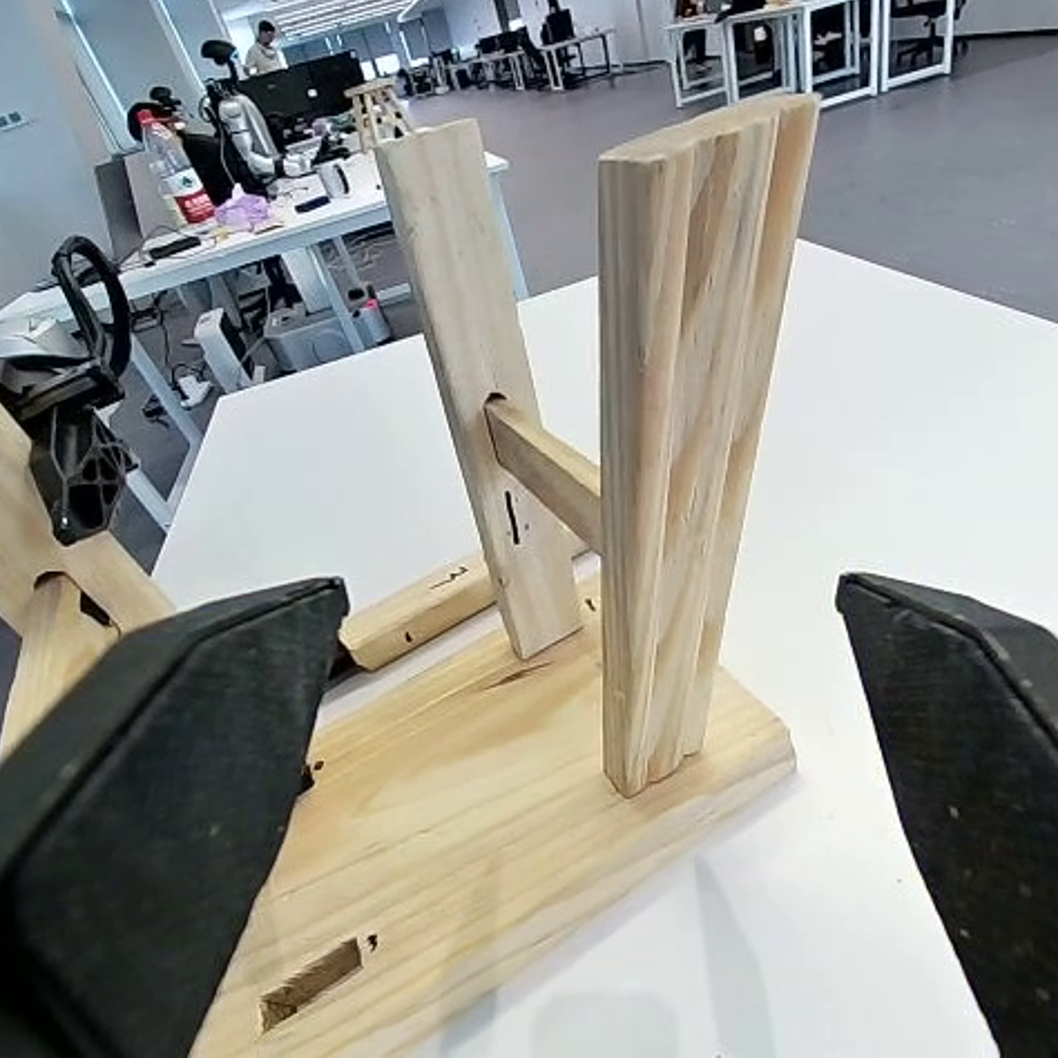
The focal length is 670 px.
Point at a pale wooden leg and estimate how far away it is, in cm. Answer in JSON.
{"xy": [434, 170], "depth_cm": 18.8}
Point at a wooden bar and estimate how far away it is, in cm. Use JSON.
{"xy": [559, 476], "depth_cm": 19.9}
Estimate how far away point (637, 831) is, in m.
0.25
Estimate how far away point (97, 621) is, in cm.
24.1
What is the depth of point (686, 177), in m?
0.10
